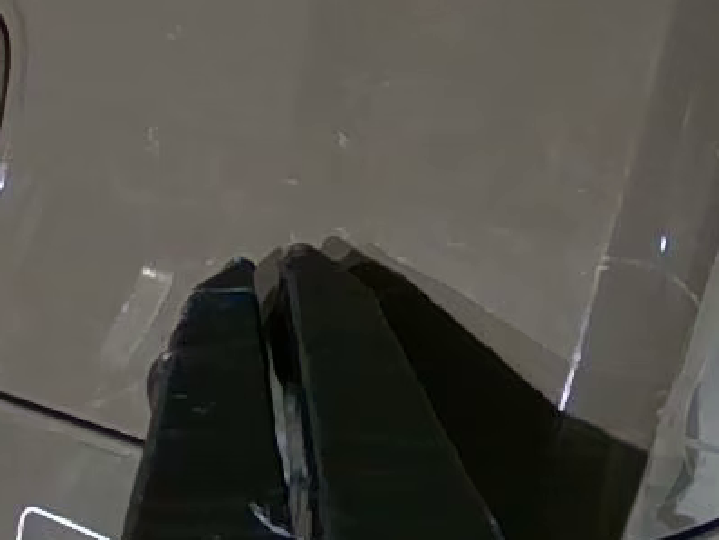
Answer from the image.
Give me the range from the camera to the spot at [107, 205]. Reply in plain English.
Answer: Seen from the camera, the spot at [107, 205] lies at a depth of 16 centimetres.
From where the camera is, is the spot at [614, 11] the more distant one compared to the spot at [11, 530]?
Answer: No.
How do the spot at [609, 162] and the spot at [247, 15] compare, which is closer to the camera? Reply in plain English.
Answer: Of the two, the spot at [609, 162] and the spot at [247, 15], the one nearest the camera is the spot at [609, 162].
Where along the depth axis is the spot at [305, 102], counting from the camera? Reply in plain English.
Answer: From the viewpoint of this photo, the spot at [305, 102] is 15 centimetres away.
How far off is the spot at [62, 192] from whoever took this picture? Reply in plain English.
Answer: The spot at [62, 192] has a depth from the camera of 17 centimetres.
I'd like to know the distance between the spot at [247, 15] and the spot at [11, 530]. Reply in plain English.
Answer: Measured in 3D, the distance from the spot at [247, 15] to the spot at [11, 530] is 8 centimetres.
